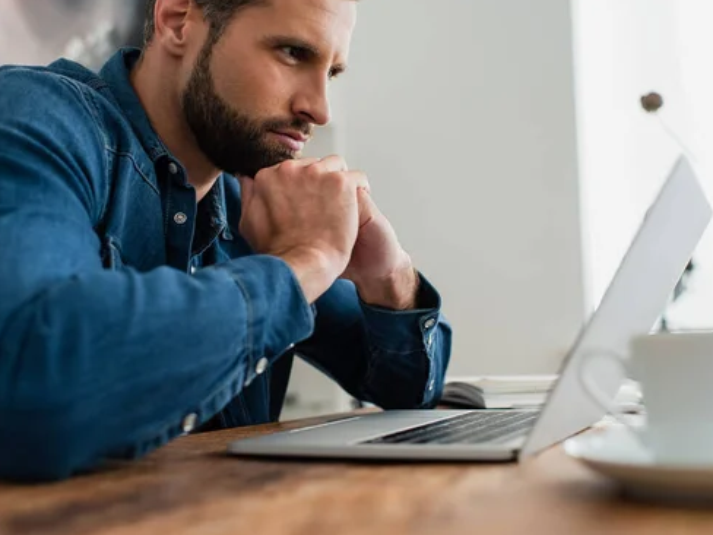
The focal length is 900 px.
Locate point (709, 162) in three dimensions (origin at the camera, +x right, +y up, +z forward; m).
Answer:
(0.91, 0.27, 2.29)

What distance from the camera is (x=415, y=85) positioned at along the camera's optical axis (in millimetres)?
2505

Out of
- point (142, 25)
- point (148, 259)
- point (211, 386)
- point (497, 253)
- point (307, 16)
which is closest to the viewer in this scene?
point (211, 386)

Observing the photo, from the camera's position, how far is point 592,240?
239 cm

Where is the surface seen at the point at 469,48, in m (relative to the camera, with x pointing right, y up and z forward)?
(0.31, 0.60, 2.46)

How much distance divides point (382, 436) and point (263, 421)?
1.68 feet

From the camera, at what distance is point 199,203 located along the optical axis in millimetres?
1252

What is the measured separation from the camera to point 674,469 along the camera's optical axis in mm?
423

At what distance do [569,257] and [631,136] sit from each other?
0.38 metres

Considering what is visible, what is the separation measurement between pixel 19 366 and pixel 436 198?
75.3 inches

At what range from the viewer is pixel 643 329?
70 centimetres

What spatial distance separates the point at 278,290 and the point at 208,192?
62cm

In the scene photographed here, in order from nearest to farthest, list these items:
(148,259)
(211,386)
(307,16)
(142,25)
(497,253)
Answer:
(211,386) < (148,259) < (307,16) < (142,25) < (497,253)

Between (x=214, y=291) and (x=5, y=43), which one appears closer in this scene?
(x=214, y=291)

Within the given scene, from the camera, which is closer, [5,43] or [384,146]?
[5,43]

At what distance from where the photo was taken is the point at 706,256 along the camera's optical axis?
7.40 ft

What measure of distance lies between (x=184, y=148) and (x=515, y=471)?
2.93 ft

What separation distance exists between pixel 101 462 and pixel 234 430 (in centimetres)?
29

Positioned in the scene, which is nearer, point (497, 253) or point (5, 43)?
point (5, 43)

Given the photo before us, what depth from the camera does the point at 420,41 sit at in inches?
98.9

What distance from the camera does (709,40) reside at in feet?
7.67

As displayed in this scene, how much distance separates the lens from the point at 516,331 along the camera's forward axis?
2.35m

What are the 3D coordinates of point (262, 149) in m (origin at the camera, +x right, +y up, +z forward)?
(-0.14, 0.17, 1.34)
